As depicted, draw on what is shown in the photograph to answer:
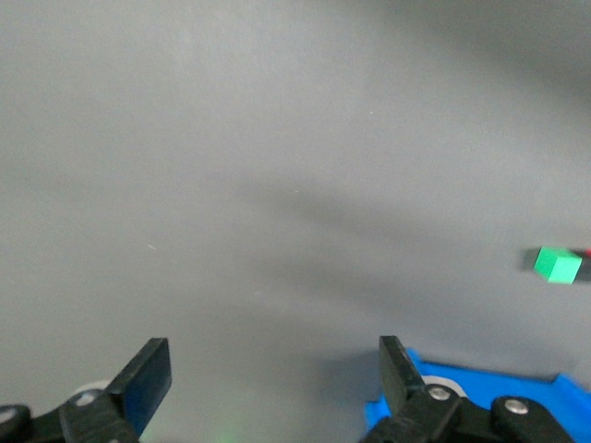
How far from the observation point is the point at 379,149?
0.45 m

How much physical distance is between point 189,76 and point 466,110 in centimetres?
33.8

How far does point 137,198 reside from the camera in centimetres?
46.5

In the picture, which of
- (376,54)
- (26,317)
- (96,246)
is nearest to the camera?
(376,54)

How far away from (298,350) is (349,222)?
0.22m

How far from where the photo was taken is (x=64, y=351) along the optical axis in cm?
53.9

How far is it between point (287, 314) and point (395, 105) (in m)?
0.32

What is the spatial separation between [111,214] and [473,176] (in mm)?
480

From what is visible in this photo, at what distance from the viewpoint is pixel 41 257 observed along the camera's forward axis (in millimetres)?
487

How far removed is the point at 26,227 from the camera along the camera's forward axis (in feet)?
1.55

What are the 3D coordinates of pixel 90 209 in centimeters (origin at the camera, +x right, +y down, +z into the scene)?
(-27.4, -2.0, 46.8)

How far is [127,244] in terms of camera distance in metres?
0.48

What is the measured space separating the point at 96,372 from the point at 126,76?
0.44 m

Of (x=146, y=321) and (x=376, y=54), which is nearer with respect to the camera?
(x=376, y=54)

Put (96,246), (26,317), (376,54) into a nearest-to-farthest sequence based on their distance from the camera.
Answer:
1. (376,54)
2. (96,246)
3. (26,317)

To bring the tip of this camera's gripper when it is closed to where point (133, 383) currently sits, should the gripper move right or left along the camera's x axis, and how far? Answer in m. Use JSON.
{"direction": "left", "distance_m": 0.045}

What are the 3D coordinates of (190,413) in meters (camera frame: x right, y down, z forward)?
(-0.178, 0.310, 0.587)

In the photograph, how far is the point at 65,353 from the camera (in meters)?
0.54

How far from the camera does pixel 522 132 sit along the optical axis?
1.480 ft

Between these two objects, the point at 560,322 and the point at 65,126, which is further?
the point at 560,322

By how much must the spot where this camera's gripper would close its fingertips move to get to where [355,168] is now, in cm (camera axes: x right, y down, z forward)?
(8.3, -13.6, 29.6)

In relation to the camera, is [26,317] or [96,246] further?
[26,317]

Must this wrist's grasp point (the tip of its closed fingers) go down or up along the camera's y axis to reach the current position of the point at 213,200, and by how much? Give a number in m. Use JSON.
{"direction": "up", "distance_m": 0.095}

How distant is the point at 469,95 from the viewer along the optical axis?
434 mm

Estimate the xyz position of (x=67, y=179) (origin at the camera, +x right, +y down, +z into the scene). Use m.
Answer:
(-0.294, -0.059, 0.453)

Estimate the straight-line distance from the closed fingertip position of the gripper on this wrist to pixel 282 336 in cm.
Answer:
39.3

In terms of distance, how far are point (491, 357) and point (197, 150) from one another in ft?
1.79
